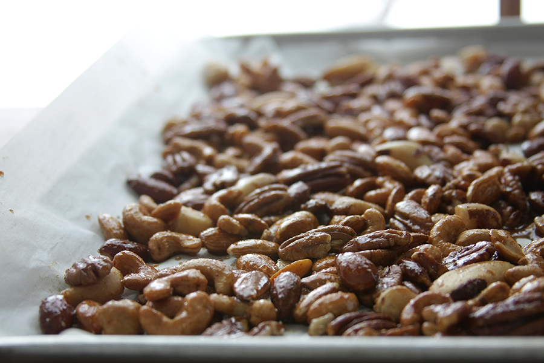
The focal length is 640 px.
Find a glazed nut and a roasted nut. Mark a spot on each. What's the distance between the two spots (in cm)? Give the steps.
Glazed nut: at (471, 274), depth ≈ 24.7 cm
Roasted nut: at (182, 320), depth ≈ 23.5 cm
Offset in the image plane ≈ 11.1 cm
Depth offset = 24.7 - 23.5 = 1.2 cm
Total distance = sqrt(offset in the image plane^2 + depth offset^2) = sqrt(11.1^2 + 1.2^2) = 11.2 cm
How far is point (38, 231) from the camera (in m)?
0.28
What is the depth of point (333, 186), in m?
0.33
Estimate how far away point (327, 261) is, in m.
0.27
